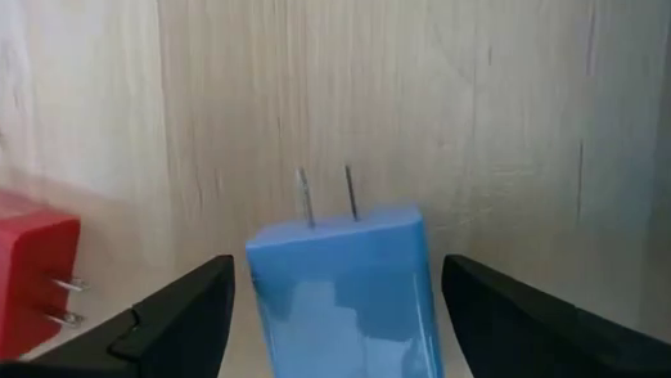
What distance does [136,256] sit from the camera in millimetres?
130

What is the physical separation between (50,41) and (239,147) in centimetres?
7.0

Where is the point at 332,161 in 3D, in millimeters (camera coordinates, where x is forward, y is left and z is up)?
(120, 1, 8)

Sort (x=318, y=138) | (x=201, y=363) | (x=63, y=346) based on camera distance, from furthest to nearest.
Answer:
1. (x=318, y=138)
2. (x=201, y=363)
3. (x=63, y=346)

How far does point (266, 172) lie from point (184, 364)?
0.06 m

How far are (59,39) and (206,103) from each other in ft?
0.17

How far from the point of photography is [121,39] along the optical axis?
0.405ft

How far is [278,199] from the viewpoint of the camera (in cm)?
12.3

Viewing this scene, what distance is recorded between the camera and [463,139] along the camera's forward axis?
0.12m

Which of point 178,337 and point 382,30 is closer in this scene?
point 178,337

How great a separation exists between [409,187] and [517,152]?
2.9 cm

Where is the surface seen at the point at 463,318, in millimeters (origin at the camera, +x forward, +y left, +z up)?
(97, -29, -30)

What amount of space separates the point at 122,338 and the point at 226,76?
0.272 feet

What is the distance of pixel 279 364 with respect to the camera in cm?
10.2

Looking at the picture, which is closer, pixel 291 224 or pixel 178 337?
pixel 178 337

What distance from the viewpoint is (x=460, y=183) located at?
117 mm

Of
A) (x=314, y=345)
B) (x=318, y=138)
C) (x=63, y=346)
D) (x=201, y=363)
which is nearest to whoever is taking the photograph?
(x=63, y=346)

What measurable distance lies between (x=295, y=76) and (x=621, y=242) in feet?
0.32

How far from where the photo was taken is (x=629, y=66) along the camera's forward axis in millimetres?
110

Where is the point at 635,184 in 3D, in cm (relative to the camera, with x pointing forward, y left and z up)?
(11.2, -7.7, 0.1)

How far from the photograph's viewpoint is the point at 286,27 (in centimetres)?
11.9

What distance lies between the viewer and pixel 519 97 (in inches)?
4.47

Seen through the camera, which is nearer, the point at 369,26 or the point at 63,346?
the point at 63,346
